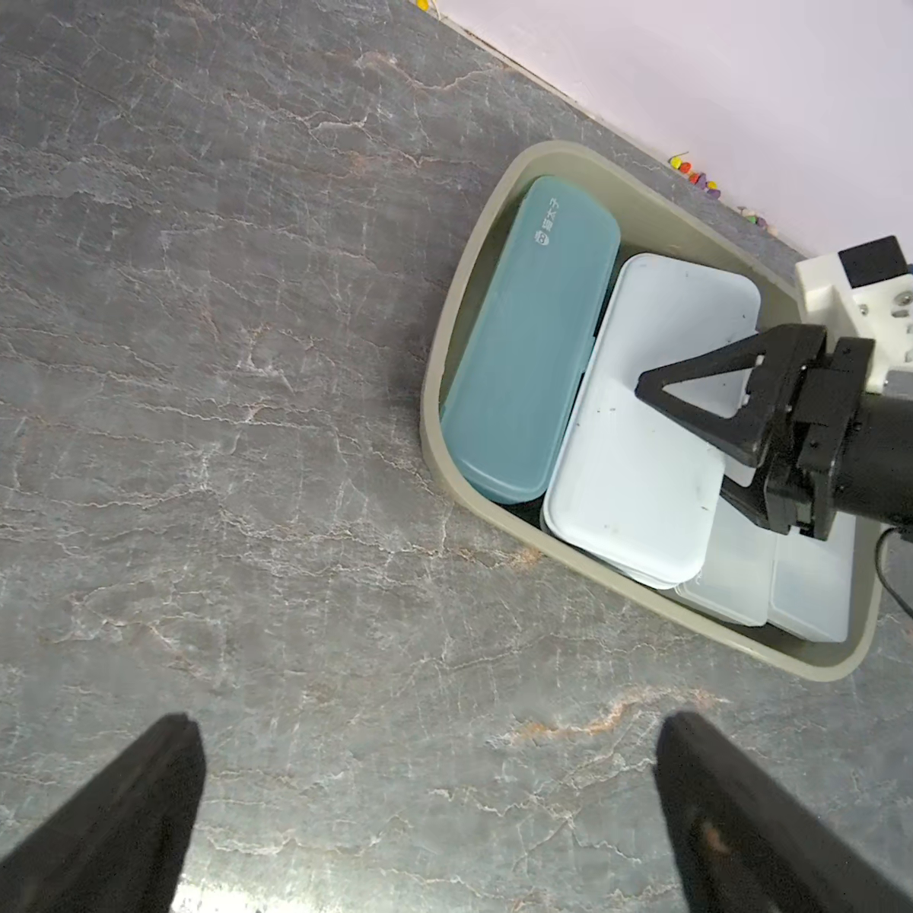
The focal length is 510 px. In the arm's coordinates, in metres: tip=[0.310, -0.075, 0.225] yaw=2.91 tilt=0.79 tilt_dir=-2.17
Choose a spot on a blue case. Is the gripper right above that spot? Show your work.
Blue case: at (529, 350)
Spot straight below the gripper: (291, 641)
Offset right in the image ≈ 0.127 m
Offset up in the image ≈ 0.162 m
Image right, in the arm's axes = (cos(yaw), sin(yaw)) = (cos(2.91), sin(2.91)) = (-0.973, 0.230)
Image up, in the arm's axes = (-sin(yaw), cos(yaw)) = (-0.230, -0.973)
Move = offset right × image right + offset up × image up = 0.127 × (-0.973, 0.230) + 0.162 × (-0.230, -0.973) = (-0.161, -0.128) m
Goal = tip + move = (0.310, -0.075) + (-0.161, -0.128) = (0.149, -0.203) m
Length of the move = √((-0.161)² + (-0.128)²) = 0.206 m
Lined up (within 0.02 m)? 0.206 ≥ 0.02, so no
